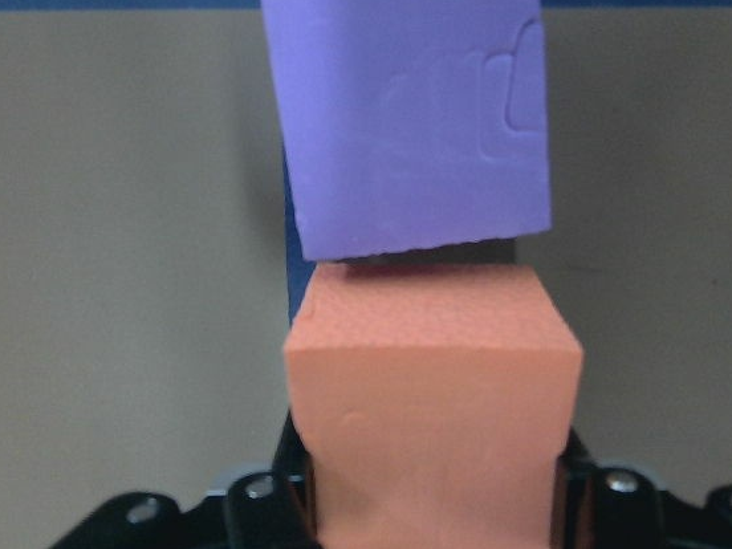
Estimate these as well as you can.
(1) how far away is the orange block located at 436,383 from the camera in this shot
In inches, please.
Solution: 4.6 inches
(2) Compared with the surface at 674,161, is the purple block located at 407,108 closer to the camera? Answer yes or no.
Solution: yes
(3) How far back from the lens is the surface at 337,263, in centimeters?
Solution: 15.6 centimeters
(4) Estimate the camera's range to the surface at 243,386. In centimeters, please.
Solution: 21.3 centimeters
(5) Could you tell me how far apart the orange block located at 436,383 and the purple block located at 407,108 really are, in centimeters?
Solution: 5.7 centimeters
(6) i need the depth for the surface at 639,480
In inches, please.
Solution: 4.2 inches
